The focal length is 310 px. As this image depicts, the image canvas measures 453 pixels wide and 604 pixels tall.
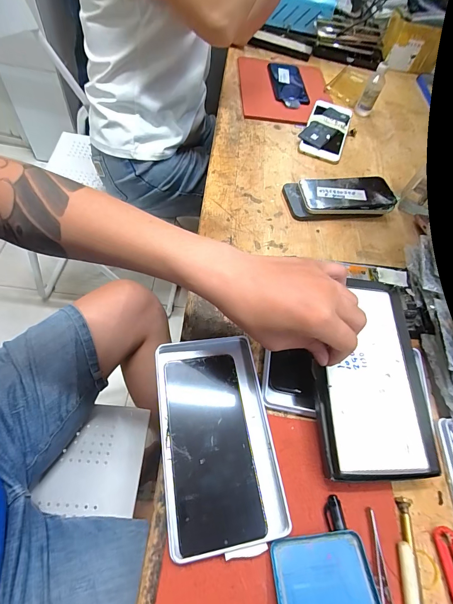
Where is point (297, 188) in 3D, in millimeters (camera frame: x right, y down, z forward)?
(111, -178, 486)

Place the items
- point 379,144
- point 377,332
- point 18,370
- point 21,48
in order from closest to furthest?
1. point 377,332
2. point 18,370
3. point 379,144
4. point 21,48

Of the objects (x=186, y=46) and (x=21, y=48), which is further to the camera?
(x=21, y=48)

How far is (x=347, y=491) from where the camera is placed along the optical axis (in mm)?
287

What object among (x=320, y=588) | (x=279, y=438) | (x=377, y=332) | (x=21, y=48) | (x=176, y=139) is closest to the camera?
(x=320, y=588)

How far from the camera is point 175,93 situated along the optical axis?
2.072 feet

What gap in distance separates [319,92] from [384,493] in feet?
2.28

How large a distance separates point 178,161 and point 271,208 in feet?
1.10

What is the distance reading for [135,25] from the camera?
54.4 centimetres

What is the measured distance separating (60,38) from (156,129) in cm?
85.5

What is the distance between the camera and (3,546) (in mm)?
357

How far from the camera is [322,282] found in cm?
25.0

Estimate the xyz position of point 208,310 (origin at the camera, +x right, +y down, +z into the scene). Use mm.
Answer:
(-21, 10, 369)

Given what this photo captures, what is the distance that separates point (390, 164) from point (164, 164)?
45.4 cm

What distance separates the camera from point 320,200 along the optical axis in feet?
1.53

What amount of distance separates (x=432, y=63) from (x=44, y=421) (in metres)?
1.06

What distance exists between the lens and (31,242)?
11.13 inches

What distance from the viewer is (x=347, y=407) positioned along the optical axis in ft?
0.98

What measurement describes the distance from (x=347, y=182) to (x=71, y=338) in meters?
0.51

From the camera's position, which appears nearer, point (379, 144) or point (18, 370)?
point (18, 370)

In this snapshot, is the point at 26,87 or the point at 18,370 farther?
the point at 26,87

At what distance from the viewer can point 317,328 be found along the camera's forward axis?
0.24m

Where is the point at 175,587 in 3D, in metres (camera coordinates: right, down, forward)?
(-0.040, 0.221, 0.241)
